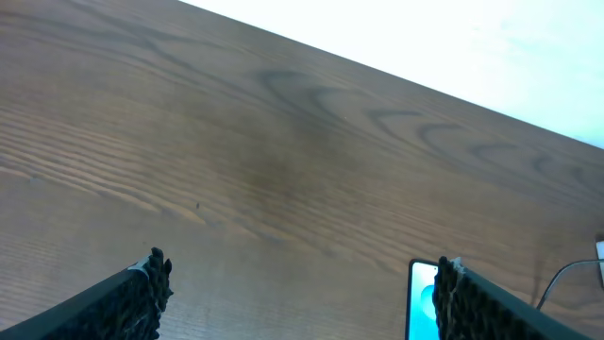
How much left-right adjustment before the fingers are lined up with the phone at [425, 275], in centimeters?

It comes to 17.3 cm right.

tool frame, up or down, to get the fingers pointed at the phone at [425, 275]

You'd move down.

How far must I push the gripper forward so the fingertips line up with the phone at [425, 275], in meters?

About 0.257 m, forward only.

